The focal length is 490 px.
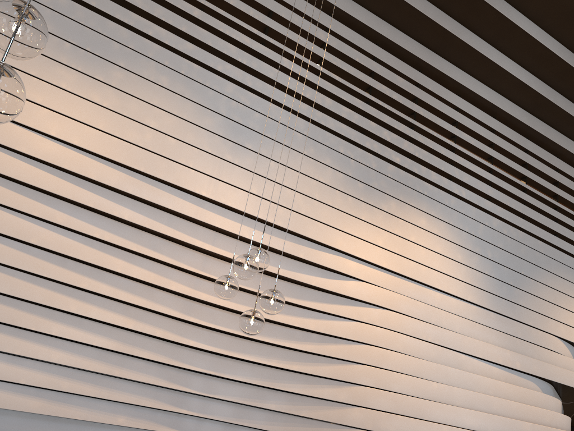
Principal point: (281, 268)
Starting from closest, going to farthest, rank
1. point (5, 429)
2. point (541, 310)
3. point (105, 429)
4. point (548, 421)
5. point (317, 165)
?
point (5, 429)
point (105, 429)
point (317, 165)
point (548, 421)
point (541, 310)

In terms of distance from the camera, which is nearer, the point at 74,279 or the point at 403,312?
the point at 74,279

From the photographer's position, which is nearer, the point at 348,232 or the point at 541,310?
the point at 348,232

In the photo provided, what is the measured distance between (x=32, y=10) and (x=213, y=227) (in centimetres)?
254

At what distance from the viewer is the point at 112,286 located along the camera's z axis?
366 centimetres

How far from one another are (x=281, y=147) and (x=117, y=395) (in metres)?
2.42

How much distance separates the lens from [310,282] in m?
4.27

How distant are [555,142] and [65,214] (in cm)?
566

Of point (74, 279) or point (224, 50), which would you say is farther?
point (224, 50)

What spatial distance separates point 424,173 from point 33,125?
11.6 feet

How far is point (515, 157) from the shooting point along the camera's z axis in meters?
5.91

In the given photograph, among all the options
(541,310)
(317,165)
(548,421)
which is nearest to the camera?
(317,165)

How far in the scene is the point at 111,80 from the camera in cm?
361

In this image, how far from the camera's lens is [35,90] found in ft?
11.0

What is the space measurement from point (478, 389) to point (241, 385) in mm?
2268

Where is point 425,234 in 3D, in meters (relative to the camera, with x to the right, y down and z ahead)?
(1.43, -0.34, 4.88)

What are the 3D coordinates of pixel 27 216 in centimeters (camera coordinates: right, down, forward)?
(-170, -35, 332)

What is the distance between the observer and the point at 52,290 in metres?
3.44

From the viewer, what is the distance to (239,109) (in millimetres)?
4084

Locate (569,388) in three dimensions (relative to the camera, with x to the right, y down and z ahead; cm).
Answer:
(326, 134, 558)

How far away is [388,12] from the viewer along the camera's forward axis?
16.2 ft

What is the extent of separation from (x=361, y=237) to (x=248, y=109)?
1493 millimetres

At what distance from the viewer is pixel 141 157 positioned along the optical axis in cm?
362
